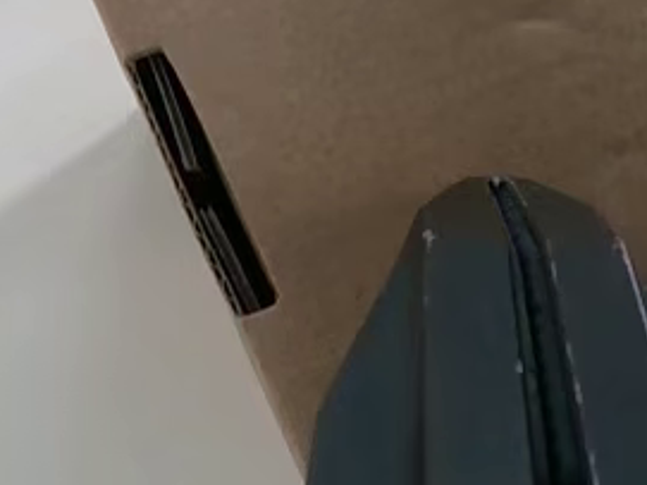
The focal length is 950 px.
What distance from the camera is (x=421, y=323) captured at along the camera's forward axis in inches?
2.76

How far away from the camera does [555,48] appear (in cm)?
10.4

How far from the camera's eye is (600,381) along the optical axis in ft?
0.207

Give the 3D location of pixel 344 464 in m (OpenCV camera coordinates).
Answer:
(0.002, 0.014, 0.063)

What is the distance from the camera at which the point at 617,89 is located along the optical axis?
0.102 m

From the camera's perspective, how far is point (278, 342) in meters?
0.099

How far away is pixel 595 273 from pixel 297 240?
34 mm

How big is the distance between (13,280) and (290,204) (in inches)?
2.70

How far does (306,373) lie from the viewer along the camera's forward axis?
97 mm

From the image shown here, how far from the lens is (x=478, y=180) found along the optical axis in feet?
0.320

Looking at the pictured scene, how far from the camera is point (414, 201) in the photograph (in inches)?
3.95

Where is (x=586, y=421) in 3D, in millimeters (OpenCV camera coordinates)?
(17, 12, 61)

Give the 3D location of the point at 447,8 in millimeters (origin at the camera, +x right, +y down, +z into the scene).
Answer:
(14, -27, 106)

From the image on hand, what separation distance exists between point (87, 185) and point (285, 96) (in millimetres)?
61

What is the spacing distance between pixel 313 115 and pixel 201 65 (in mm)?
15

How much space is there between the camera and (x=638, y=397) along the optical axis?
62 mm
